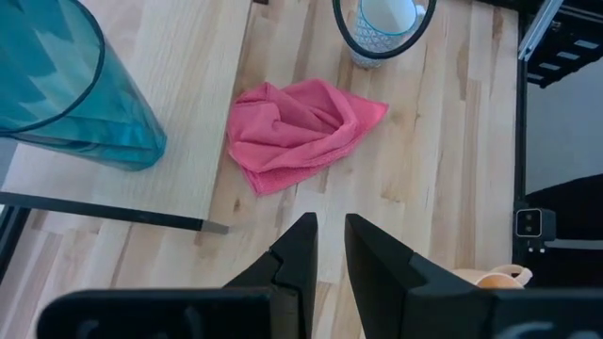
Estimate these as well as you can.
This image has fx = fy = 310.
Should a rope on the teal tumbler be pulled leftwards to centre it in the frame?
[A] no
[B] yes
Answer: [A]
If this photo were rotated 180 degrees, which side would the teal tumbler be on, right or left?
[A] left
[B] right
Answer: [B]
